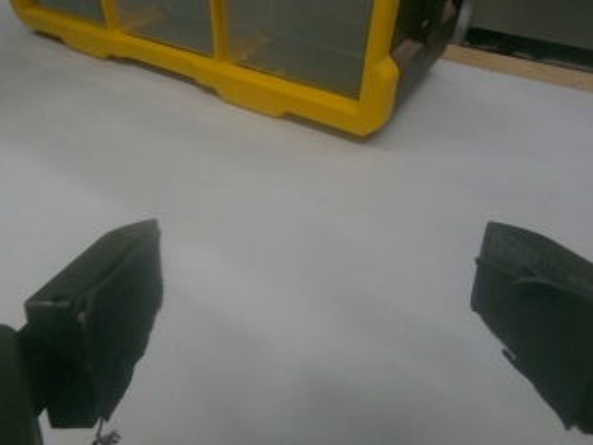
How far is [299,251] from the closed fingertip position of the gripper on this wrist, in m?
0.094

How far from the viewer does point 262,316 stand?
180 millimetres

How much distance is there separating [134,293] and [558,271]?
3.10 inches

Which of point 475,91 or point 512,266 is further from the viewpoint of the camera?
point 475,91

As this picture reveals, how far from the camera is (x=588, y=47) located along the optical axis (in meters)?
1.381

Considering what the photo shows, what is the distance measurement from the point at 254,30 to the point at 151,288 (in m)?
0.238

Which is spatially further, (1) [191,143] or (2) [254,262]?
(1) [191,143]

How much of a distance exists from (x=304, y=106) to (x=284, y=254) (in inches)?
4.60

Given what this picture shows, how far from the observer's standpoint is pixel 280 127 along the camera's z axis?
11.29 inches

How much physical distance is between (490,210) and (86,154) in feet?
0.825

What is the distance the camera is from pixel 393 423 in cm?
15.0

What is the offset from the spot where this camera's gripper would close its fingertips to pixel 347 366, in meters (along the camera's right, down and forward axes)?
(0.017, 0.052, 0.052)

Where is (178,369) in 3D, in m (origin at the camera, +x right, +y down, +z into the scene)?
(-0.048, 0.060, 0.161)

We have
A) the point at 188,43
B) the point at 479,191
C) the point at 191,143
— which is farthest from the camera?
the point at 188,43

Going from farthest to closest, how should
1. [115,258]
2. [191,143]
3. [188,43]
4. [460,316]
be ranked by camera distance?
[188,43], [191,143], [460,316], [115,258]

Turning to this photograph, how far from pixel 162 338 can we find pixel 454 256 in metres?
0.146

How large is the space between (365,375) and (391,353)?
0.015 metres

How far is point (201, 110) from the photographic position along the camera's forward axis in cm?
30.1

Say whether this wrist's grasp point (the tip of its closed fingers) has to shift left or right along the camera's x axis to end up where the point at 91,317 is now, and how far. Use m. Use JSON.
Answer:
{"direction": "left", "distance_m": 0.037}

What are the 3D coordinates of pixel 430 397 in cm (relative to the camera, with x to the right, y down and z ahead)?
(5.2, 6.8, 15.7)

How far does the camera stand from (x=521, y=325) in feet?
0.259

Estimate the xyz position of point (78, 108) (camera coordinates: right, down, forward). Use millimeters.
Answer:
(-167, -87, 299)

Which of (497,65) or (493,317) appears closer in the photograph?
(493,317)

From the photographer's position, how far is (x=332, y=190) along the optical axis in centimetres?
24.0

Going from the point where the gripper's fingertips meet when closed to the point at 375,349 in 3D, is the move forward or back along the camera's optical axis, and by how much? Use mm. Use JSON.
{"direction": "forward", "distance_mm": 58}

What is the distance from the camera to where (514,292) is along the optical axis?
0.080 m

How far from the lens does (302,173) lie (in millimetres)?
251
